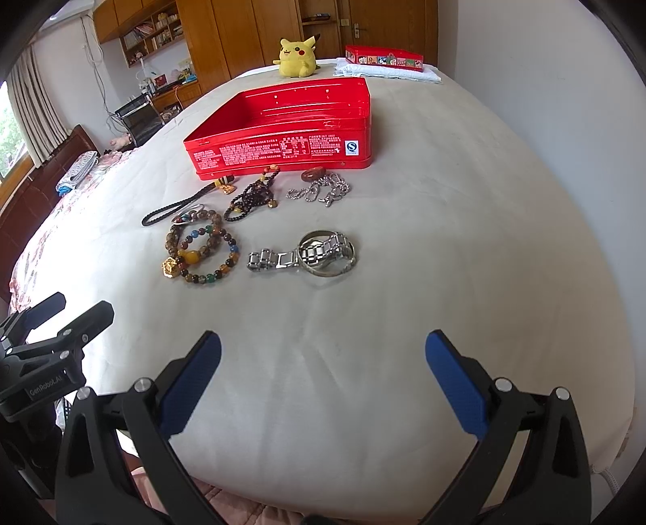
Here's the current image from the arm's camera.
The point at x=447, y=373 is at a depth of 0.082 metres.
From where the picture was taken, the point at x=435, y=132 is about 0.343 metres away.
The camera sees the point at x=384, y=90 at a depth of 0.500 metres.
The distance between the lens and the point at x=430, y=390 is 0.138 metres.
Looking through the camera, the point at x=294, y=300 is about 0.189 metres away.
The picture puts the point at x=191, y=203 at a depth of 0.284 metres.
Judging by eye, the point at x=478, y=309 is 0.167 metres from the camera.
